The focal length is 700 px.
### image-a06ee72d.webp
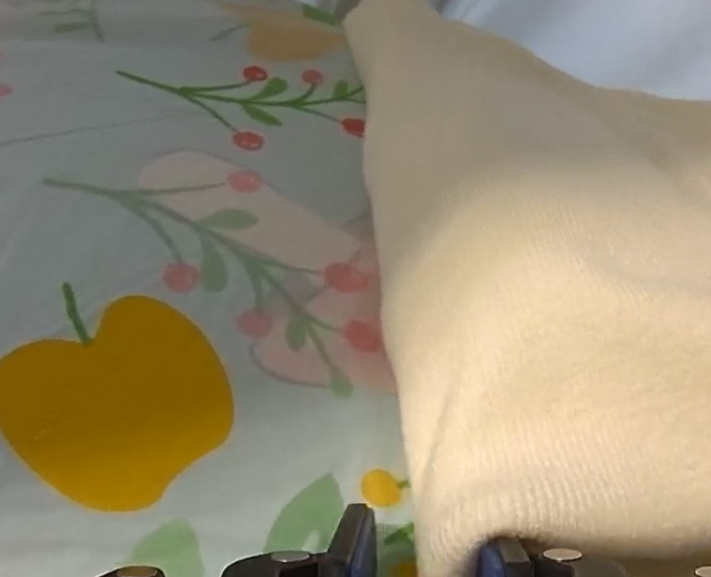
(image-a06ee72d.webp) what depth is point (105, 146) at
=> 9.4 inches
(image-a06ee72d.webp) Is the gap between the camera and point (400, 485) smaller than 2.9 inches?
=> nope
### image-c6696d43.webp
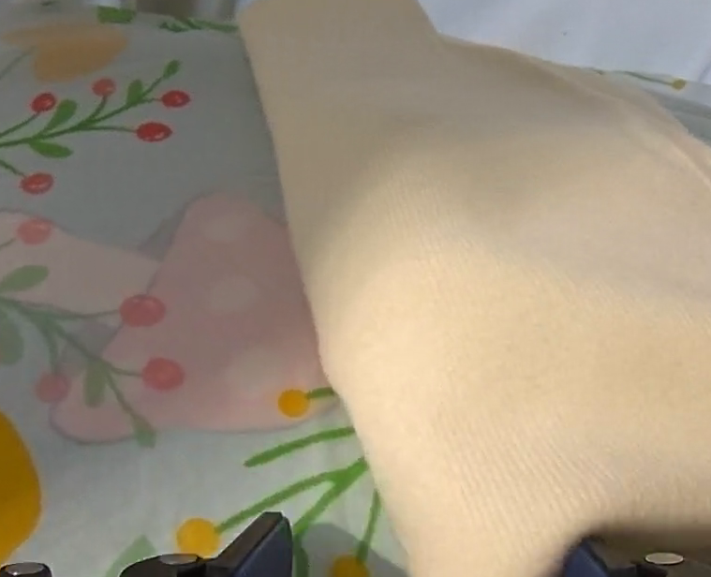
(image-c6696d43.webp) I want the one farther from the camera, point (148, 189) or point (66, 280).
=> point (148, 189)
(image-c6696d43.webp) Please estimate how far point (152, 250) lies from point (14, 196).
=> 2.4 inches
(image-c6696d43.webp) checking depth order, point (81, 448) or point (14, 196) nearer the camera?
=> point (81, 448)
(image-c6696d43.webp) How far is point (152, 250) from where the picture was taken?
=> 8.8 inches
